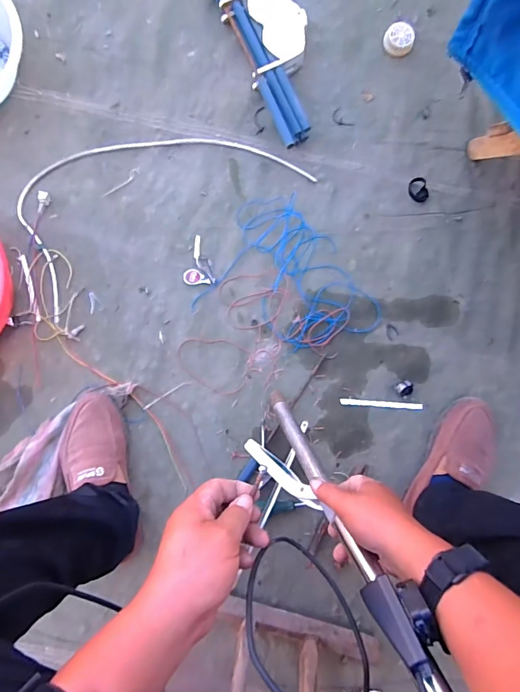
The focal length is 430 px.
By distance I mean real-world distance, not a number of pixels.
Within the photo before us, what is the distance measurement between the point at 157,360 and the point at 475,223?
58.9 cm

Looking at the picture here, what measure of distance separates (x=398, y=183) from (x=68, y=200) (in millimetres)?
563

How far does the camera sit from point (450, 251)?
728mm

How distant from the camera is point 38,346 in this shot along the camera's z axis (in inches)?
27.31

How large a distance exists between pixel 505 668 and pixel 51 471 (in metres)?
0.62

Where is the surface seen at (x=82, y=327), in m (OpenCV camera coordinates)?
(-0.293, -0.031, 0.702)

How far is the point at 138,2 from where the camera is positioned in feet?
2.40

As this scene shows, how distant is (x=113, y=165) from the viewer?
71.7 cm

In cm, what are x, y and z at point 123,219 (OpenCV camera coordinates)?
(-22.9, -21.2, 71.3)

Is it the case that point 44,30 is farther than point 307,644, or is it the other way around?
point 44,30

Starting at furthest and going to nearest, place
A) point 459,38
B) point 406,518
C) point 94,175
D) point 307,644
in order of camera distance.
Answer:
point 94,175 > point 307,644 > point 459,38 > point 406,518

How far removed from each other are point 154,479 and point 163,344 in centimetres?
22.4

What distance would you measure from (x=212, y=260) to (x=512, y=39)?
1.558 ft

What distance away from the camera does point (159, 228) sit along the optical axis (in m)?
0.72

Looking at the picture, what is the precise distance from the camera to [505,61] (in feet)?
1.51

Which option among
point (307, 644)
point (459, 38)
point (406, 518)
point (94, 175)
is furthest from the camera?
point (94, 175)

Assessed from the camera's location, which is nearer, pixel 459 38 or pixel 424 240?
pixel 459 38

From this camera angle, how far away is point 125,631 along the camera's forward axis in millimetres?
292

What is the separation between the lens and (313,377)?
71.2cm

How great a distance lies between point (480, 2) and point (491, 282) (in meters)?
0.41

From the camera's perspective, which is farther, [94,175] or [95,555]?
[94,175]

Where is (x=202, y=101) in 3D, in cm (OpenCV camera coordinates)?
(-10.0, -42.2, 73.6)

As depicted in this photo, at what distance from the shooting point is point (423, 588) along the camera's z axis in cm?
35.2
